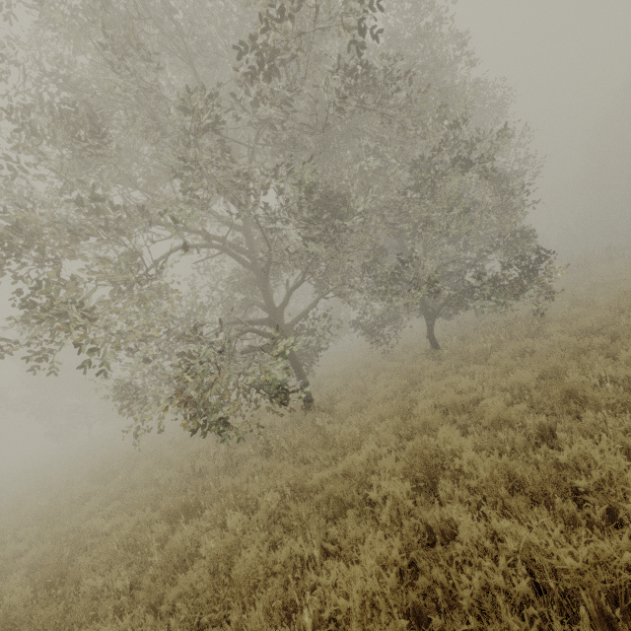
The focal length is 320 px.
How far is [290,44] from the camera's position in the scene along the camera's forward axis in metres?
8.58

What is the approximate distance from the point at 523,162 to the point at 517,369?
14.3 meters

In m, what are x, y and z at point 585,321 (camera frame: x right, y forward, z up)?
(7.92, 9.27, -0.19)

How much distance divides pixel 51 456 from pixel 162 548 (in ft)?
113

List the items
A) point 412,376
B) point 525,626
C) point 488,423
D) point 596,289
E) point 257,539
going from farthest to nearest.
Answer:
point 596,289 > point 412,376 > point 488,423 > point 257,539 > point 525,626

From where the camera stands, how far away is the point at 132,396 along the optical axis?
1056 centimetres

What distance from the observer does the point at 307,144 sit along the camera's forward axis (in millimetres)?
10742

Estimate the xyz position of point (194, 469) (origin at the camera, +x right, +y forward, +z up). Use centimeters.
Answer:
(-331, 864, -423)

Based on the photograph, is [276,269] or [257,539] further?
[276,269]

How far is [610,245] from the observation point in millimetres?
24188

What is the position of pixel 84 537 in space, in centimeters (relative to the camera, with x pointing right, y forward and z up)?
(-502, 685, -483)

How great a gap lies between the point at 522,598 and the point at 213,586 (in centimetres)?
340

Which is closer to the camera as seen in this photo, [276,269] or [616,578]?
[616,578]

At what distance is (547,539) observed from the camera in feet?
8.61

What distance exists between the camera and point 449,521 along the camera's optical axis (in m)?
3.83

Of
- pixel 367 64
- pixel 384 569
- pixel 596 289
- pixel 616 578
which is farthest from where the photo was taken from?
pixel 596 289

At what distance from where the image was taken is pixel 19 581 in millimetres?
5703

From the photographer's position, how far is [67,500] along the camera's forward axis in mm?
10773

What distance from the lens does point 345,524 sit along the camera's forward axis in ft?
15.2

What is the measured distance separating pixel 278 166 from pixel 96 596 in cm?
805

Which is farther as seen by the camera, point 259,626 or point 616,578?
point 259,626

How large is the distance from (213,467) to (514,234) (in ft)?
43.3
